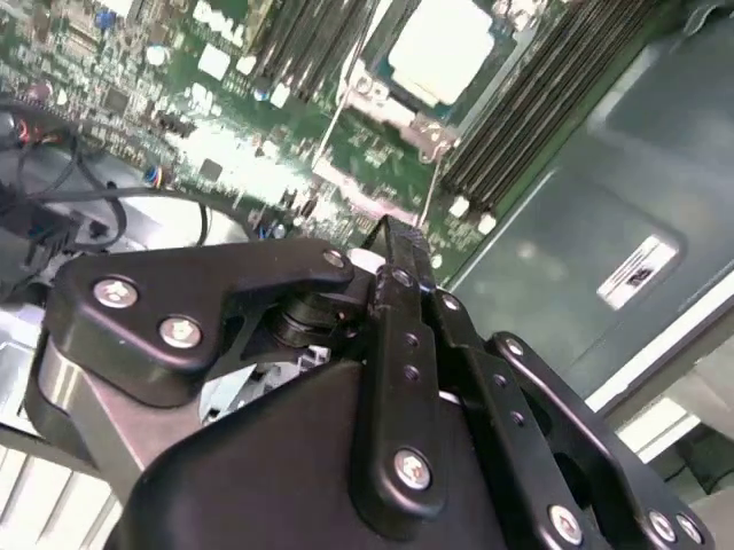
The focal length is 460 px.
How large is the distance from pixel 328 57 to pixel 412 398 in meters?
0.211

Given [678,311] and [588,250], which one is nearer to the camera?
[678,311]

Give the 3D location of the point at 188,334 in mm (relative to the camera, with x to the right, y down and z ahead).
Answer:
(-28, 10, 72)

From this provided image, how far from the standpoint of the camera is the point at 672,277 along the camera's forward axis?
6.43 inches

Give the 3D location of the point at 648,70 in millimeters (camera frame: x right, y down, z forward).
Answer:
(149, -106, 236)

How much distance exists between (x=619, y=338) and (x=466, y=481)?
11.7 cm

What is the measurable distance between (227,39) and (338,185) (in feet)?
0.318

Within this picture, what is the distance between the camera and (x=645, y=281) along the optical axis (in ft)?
0.570

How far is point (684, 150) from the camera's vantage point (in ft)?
0.633

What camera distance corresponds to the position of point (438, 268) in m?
0.303

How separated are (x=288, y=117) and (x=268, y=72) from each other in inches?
0.98

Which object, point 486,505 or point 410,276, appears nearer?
point 486,505

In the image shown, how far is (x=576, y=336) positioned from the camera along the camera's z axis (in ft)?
0.625

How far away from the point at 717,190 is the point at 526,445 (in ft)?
0.487

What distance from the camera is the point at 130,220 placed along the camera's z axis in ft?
0.922

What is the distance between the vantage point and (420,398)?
0.080m

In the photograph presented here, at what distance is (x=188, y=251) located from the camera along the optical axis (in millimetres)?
90

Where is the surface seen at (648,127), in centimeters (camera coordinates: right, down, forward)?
(13.8, -7.0, 21.8)

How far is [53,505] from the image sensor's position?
37.2 cm

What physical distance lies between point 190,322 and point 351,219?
21.5 cm

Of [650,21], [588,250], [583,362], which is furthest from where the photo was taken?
[650,21]

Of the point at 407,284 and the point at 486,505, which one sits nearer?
the point at 486,505

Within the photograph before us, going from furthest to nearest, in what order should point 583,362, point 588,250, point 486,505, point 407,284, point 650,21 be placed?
point 650,21 > point 588,250 > point 583,362 > point 407,284 > point 486,505
